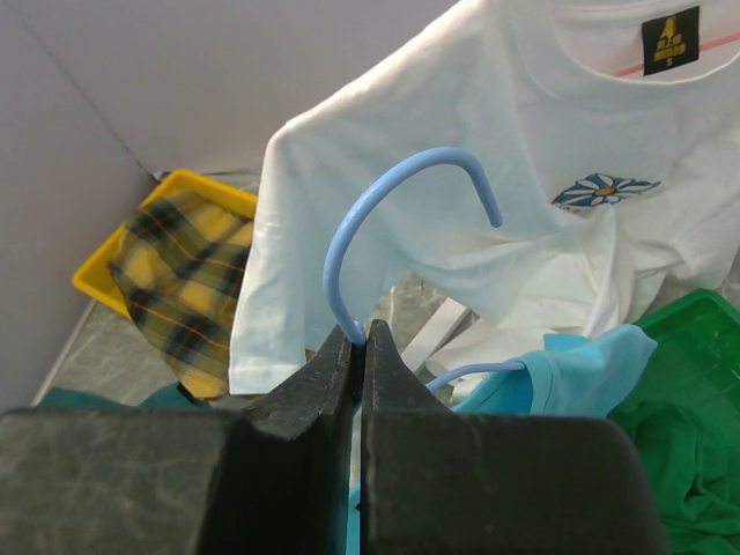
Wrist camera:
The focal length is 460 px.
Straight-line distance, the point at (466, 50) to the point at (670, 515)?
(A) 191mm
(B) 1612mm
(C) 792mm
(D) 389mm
D
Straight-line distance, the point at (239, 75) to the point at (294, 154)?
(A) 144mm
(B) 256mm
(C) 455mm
C
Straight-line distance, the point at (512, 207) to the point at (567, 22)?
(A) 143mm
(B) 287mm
A
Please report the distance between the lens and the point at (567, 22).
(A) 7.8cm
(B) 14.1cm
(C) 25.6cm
C
